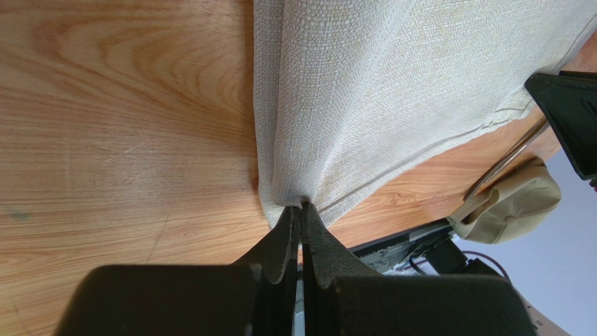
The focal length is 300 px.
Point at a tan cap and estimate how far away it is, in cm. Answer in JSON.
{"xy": [509, 209], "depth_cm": 52.4}
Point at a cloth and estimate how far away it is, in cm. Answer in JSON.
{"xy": [390, 77], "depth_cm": 14.4}
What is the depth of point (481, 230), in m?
0.574
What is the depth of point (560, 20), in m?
0.191
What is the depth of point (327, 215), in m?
0.217
